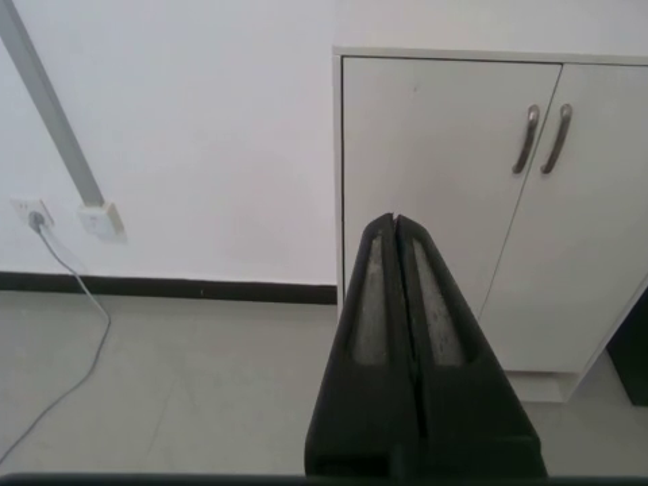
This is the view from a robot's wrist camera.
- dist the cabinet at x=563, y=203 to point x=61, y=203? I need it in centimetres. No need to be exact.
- ~89 centimetres
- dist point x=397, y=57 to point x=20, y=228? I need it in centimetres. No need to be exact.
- ~90 centimetres
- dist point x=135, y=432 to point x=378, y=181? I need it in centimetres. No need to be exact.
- ~67 centimetres
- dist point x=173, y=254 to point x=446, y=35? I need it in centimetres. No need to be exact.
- ~74 centimetres
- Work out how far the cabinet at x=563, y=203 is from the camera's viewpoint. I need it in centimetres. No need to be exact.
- ~51 centimetres
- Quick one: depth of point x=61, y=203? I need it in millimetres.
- ~905 millimetres
